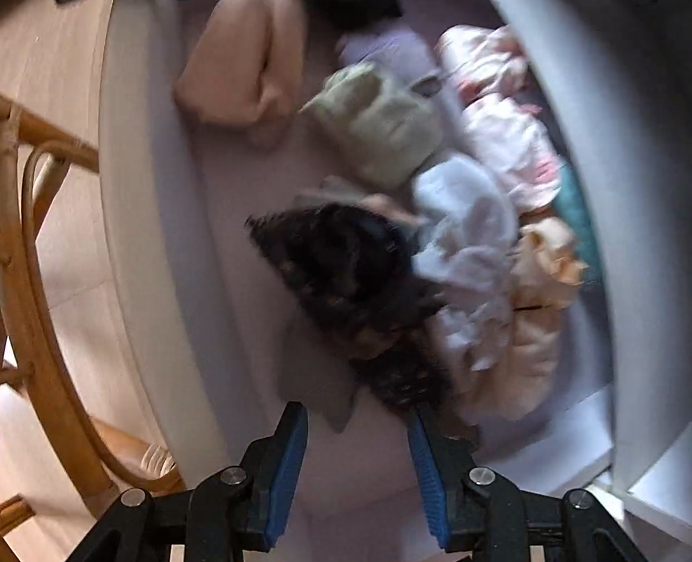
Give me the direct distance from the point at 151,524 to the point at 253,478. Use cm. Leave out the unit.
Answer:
2.7
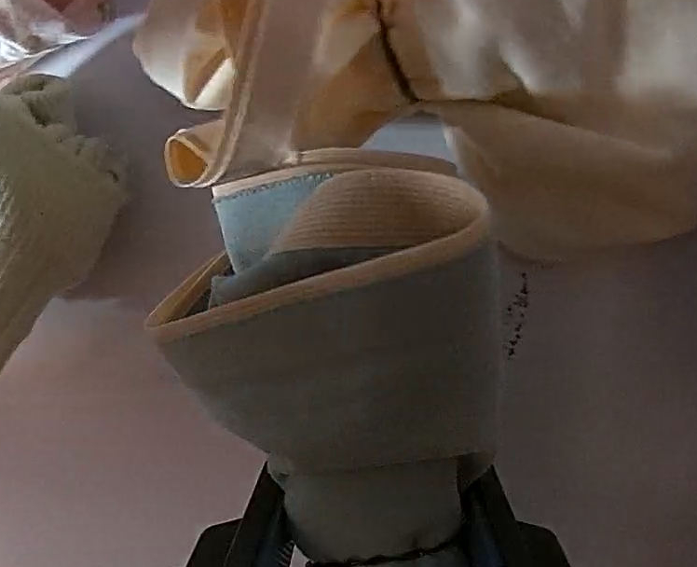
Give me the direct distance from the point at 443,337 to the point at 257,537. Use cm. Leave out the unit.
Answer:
4.5
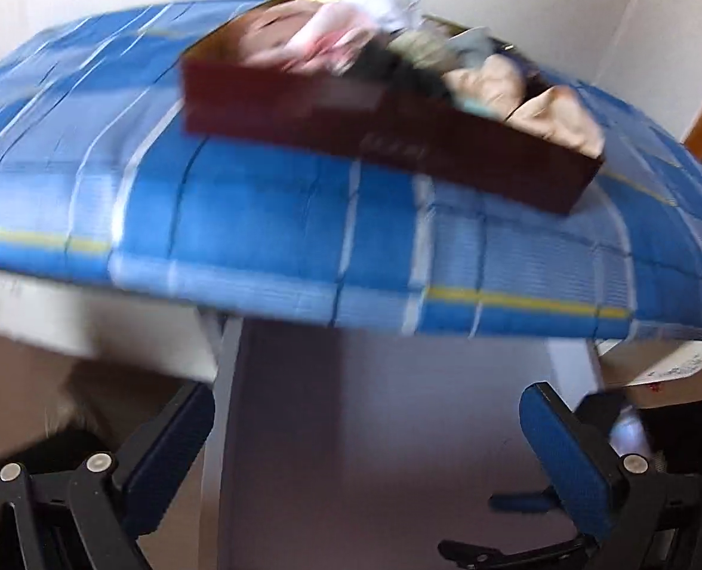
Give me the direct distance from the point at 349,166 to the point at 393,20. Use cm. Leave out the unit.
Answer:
20.2
